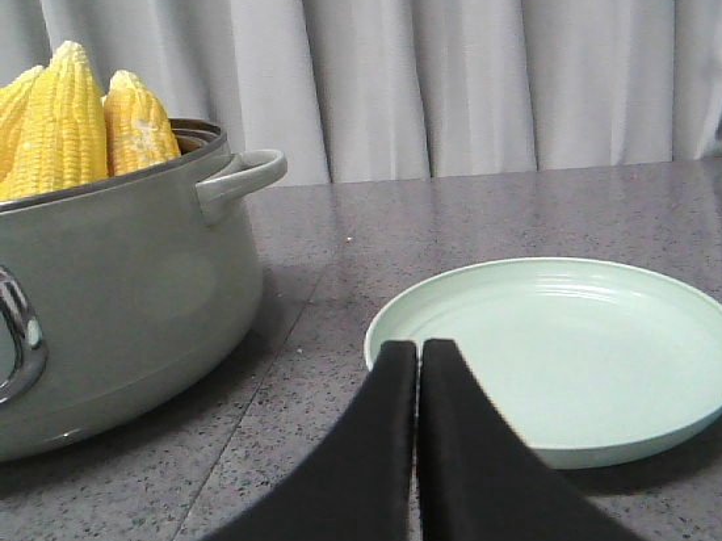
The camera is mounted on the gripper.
Q1. How far away from the fingertips is the green plate at (566, 351)? No need to be exact. Tell me briefly.
A1. The straight-line distance between the gripper tips and the green plate at (566, 351) is 0.27 m.

Q2. What is the projected distance from the fingertips to the corn at (78, 121) along the approach direction? No need to be exact. Tell me briefly.
A2. The approach-axis offset between the TCP and the corn at (78, 121) is 0.28 m.

Q3. Side of the corn at (78, 121) with respect to the end effector: left or right? Tell me briefly.
A3. To reach the corn at (78, 121), the hand has to go left.

